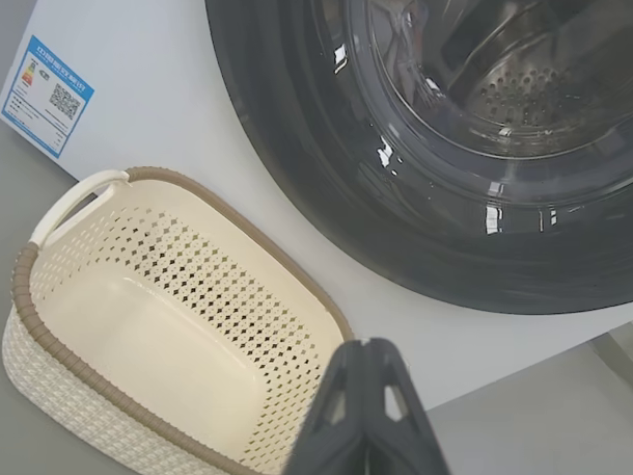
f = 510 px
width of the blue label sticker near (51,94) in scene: 6.7 cm
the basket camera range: 52.7 cm
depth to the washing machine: 40.3 cm
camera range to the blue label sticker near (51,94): 44.5 cm
